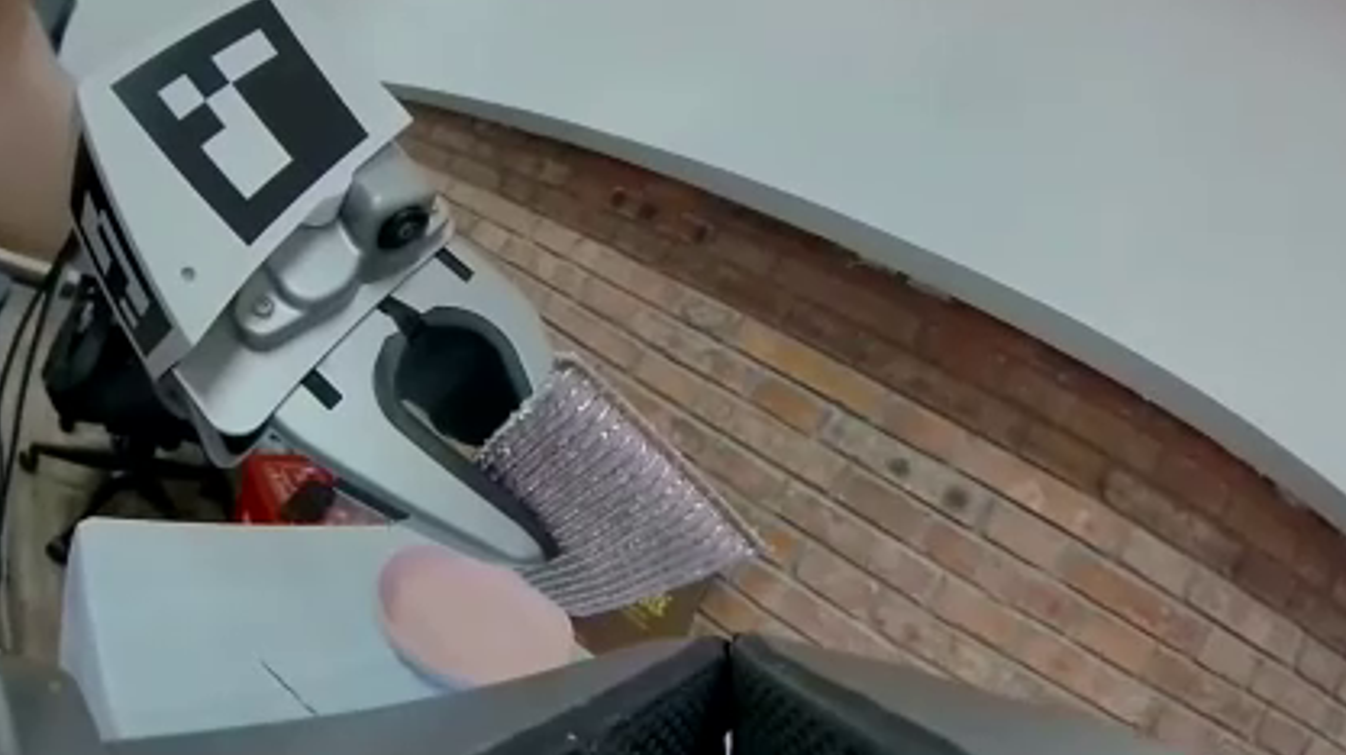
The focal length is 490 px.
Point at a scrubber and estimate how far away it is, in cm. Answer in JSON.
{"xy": [614, 488], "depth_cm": 14.7}
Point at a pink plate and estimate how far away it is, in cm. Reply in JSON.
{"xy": [476, 608], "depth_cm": 55.3}
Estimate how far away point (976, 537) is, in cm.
57.8
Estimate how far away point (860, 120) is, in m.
0.574
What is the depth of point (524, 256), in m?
0.894
